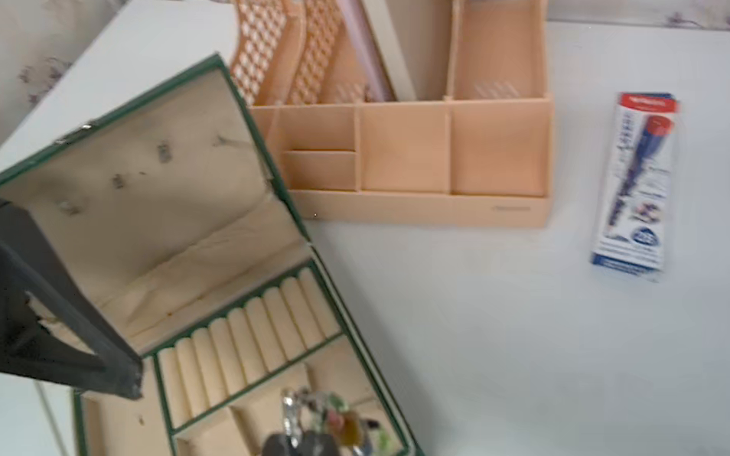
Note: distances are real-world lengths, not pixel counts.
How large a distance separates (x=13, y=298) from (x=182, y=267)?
0.760 ft

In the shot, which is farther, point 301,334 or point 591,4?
point 591,4

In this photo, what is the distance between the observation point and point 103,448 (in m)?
0.39

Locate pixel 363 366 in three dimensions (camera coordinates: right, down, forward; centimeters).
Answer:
(-0.4, 9.0, 38.2)

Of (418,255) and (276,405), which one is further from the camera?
(418,255)

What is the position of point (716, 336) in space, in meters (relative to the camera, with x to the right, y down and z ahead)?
(0.249, 0.070, 0.426)

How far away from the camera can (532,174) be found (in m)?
0.50

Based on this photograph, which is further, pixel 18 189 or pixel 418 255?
pixel 418 255

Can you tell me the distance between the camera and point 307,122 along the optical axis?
0.49 meters

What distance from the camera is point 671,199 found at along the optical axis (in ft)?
1.60

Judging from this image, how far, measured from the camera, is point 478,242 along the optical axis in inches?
19.26

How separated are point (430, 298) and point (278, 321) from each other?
135mm

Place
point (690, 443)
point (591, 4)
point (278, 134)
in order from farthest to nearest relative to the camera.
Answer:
1. point (591, 4)
2. point (278, 134)
3. point (690, 443)

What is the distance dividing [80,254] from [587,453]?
0.39m

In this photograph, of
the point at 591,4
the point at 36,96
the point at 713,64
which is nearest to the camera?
the point at 713,64

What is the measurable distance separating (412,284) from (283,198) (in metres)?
0.14

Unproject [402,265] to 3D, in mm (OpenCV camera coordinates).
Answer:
(30, 30, 485)

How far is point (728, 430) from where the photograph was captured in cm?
39.4

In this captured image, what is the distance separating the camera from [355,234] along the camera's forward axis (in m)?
0.51

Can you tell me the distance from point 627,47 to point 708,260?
251mm

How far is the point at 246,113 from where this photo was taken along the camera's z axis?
38.1 cm

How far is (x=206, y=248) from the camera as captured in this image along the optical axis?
414mm

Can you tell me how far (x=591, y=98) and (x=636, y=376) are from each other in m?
0.27
